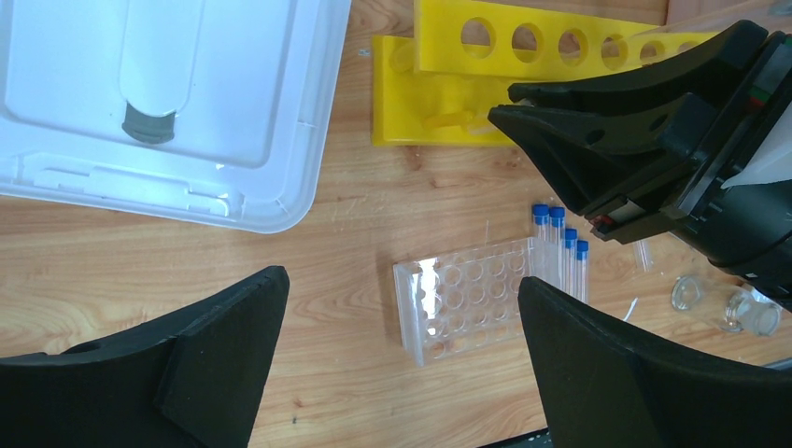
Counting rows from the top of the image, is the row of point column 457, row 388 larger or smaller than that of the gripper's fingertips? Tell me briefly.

The row number is larger for point column 457, row 388.

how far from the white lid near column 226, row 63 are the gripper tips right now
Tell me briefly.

Around 206 millimetres, I'd say.

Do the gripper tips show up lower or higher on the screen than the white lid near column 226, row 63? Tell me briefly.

The gripper tips are lower in the image.

